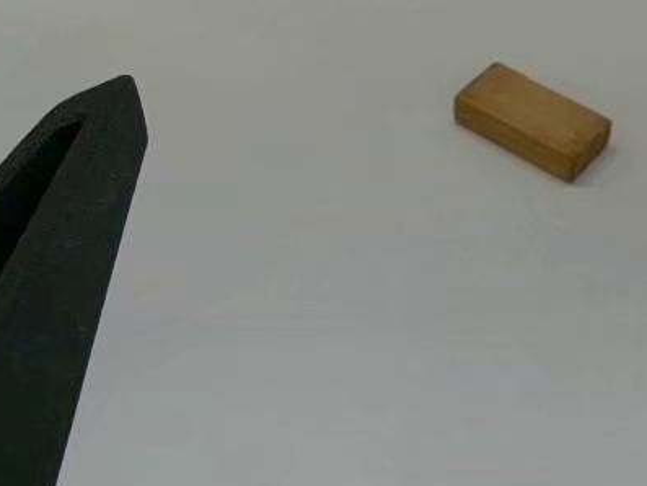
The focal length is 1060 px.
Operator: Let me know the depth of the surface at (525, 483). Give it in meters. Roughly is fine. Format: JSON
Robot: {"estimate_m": 0.33}
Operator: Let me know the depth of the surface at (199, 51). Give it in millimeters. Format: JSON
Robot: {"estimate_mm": 492}
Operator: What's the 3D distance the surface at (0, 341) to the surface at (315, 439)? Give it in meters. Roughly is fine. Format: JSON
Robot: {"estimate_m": 0.27}
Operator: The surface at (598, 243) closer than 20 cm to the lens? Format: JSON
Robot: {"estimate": false}
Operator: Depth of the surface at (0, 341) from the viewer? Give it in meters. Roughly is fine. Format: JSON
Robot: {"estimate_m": 0.09}
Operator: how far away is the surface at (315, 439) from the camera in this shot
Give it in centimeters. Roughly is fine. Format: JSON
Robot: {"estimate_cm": 35}
